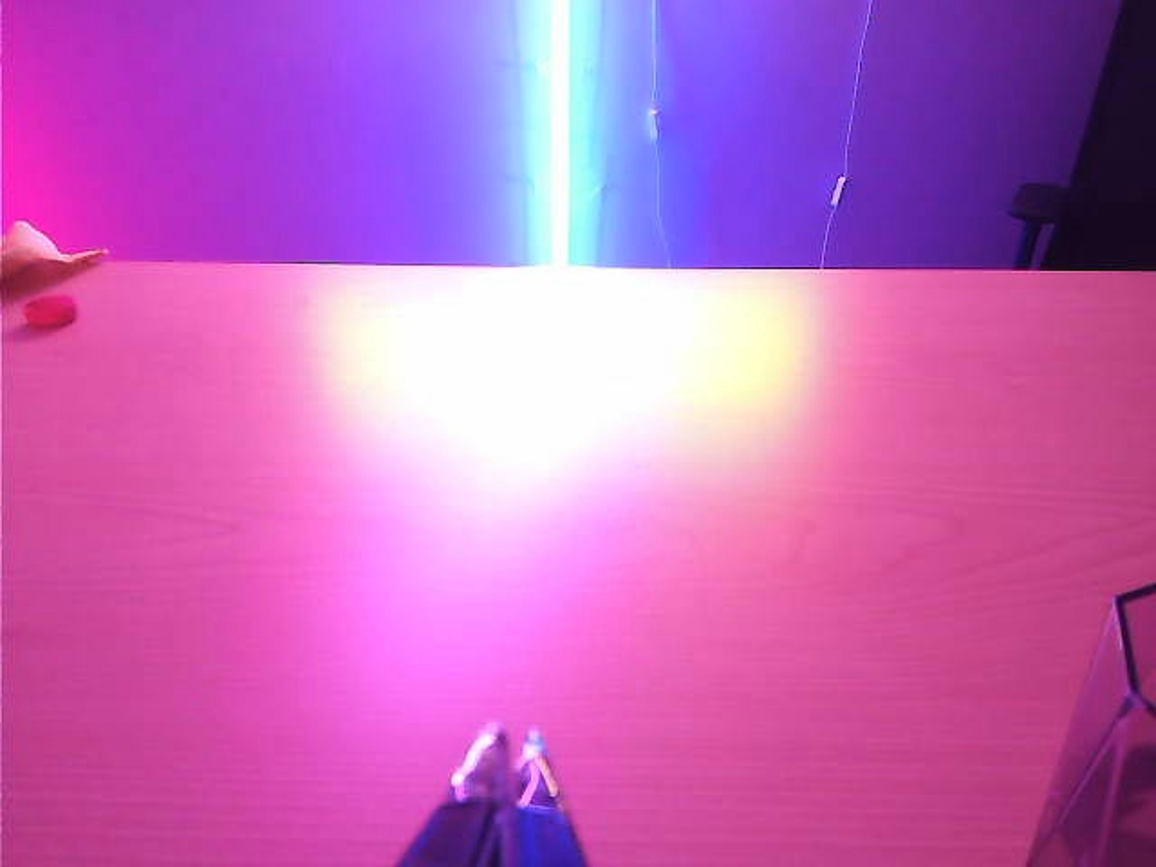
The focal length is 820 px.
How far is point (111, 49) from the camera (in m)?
1.725
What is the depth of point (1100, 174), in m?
1.655
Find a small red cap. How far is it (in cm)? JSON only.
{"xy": [49, 313], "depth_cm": 59.7}
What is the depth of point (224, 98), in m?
1.759
